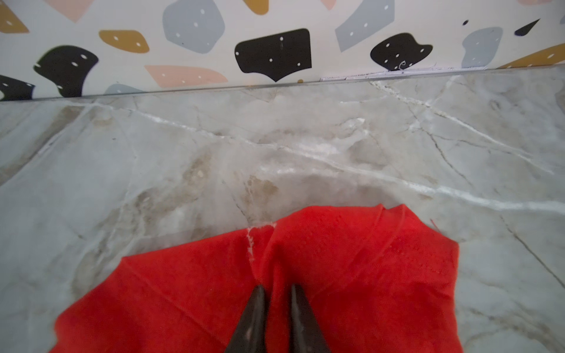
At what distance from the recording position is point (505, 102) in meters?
0.139

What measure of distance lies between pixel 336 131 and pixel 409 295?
9.3 cm

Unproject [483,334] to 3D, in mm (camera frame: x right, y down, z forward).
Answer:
(96, 66, 93)

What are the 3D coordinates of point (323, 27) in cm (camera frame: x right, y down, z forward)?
(3.1, -10.1, 13.7)

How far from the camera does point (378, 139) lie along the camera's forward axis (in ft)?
0.420

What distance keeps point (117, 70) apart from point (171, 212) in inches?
4.60

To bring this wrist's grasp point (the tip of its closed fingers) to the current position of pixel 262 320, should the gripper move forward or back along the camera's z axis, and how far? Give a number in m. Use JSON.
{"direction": "back", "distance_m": 0.018}

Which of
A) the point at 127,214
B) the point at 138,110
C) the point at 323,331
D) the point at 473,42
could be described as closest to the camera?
the point at 323,331

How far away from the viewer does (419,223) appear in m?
0.107

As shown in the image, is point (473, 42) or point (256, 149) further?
point (473, 42)

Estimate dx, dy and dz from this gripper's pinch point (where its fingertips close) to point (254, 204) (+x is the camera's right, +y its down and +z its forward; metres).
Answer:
(-0.013, -0.040, 0.019)

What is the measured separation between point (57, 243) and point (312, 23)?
0.194m

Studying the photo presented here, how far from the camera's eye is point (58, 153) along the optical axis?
122 mm

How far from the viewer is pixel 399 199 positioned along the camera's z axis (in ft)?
0.376

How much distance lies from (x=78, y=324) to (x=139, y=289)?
0.026 metres

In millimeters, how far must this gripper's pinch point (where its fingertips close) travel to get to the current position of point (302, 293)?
15

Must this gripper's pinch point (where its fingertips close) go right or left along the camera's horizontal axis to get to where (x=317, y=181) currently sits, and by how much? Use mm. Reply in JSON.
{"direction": "right", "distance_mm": 24}

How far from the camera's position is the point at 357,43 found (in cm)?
14.9

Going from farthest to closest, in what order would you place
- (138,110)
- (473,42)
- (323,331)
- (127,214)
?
(473,42) → (138,110) → (127,214) → (323,331)

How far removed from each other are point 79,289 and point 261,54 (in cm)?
17.1

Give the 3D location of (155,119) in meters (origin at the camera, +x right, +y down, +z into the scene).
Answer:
(-0.082, -0.041, 0.132)

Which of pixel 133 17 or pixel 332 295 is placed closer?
pixel 332 295

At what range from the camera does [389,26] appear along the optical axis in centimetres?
14.1

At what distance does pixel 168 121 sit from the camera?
13.1 centimetres

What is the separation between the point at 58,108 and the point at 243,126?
12.6 cm

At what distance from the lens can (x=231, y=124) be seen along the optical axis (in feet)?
0.430

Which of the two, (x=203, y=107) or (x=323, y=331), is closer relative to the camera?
(x=323, y=331)
